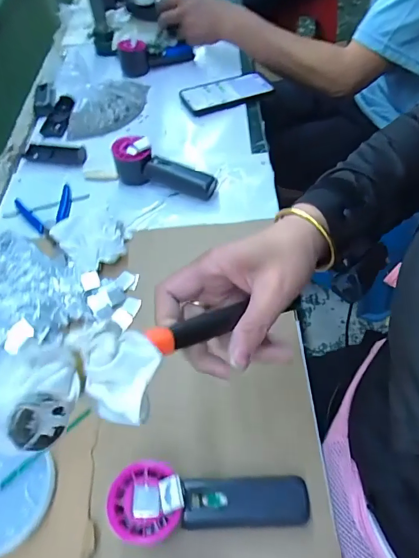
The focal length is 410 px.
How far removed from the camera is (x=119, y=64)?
0.833 meters

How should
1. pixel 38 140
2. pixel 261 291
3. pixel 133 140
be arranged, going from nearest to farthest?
pixel 261 291
pixel 133 140
pixel 38 140

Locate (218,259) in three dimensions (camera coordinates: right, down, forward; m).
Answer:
(0.007, -0.014, 0.296)

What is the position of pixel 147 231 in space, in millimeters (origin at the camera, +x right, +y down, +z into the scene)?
(-85, -66, 559)

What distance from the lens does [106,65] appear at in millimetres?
868

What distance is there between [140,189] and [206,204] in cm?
11.0

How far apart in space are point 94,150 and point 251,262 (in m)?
0.478

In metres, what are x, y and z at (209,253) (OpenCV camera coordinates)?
(0.000, -0.019, 0.297)

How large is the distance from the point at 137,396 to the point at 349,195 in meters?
0.245

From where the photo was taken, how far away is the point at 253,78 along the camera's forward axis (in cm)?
77.5

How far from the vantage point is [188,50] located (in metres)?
0.841

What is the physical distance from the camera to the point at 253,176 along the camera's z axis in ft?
2.029

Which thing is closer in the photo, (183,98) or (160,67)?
(183,98)

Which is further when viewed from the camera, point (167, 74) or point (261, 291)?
point (167, 74)

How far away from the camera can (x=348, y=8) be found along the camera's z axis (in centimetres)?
211.8

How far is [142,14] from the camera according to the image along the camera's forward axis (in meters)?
0.859

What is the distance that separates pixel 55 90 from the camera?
0.795m

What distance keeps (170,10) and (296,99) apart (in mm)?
300

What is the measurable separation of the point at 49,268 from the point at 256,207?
0.284 m

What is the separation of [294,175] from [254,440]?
0.830 m

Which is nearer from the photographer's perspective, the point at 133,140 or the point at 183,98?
the point at 133,140

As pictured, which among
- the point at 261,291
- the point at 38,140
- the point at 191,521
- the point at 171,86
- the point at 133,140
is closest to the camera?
the point at 261,291

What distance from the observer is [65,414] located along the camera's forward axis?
173 mm
